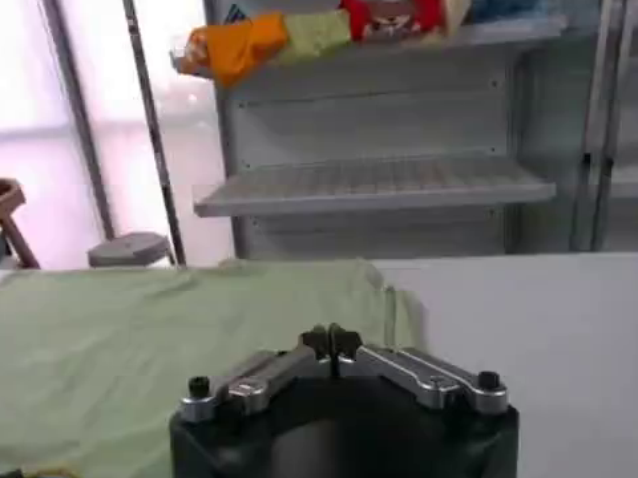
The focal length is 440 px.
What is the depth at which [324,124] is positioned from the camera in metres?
1.408

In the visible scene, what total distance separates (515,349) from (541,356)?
21 mm

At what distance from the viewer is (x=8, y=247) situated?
5.271 ft

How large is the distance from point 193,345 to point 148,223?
1602mm

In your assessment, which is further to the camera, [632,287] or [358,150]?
[358,150]

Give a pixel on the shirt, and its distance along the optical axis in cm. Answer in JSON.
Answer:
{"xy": [87, 365], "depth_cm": 40.6}

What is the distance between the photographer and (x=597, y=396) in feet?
1.032

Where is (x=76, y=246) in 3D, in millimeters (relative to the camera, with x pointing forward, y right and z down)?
(2016, -1119, 34)

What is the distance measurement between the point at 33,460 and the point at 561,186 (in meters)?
1.101

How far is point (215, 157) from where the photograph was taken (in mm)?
1700

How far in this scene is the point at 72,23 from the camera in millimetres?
1642

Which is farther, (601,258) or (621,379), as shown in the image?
(601,258)

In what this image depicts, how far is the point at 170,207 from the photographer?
3.518 ft

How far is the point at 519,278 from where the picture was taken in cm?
49.4

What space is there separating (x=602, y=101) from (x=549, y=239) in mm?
389

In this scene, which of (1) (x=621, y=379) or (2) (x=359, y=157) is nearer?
(1) (x=621, y=379)

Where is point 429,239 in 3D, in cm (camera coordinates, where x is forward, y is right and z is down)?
(146.8, 36.9, 0.2)

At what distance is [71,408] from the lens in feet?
1.152
